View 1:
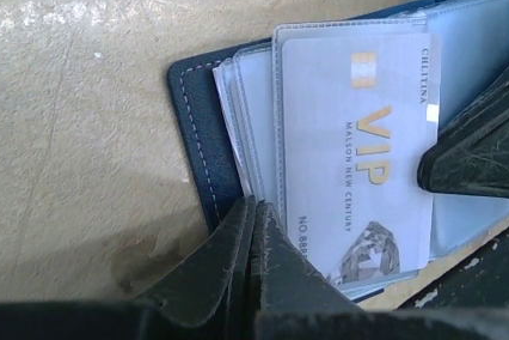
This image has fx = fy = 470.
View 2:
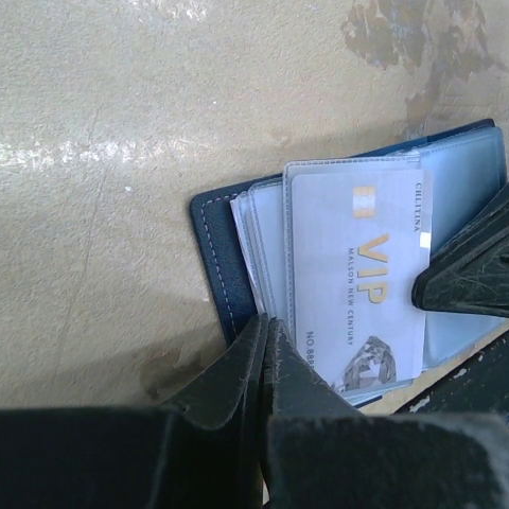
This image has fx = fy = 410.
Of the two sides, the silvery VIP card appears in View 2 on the right.
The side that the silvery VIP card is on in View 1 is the right.
